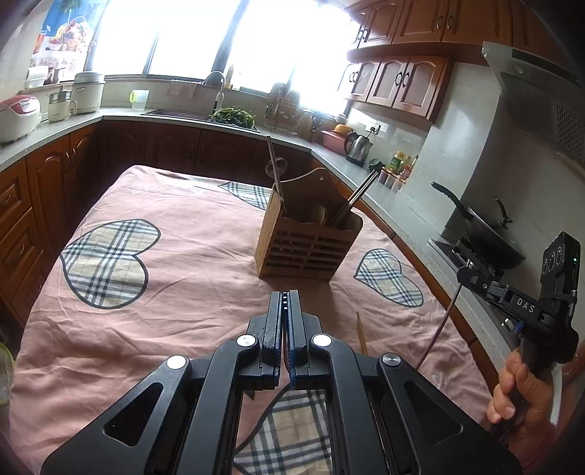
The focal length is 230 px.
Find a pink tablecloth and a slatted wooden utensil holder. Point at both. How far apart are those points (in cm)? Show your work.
Pink tablecloth: pixel (190, 256), depth ≈ 34.9 cm
Slatted wooden utensil holder: pixel (309, 243), depth ≈ 35.2 cm
Difference across the image ≈ 19.4 cm
Depth difference = 35.2 - 34.9 = 0.3 cm
Distance = √(difference across the image² + depth difference²) = √(19.4² + 0.3²) = 19.4 cm
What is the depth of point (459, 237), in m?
0.81
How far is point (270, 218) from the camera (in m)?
0.34
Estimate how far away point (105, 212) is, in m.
0.35
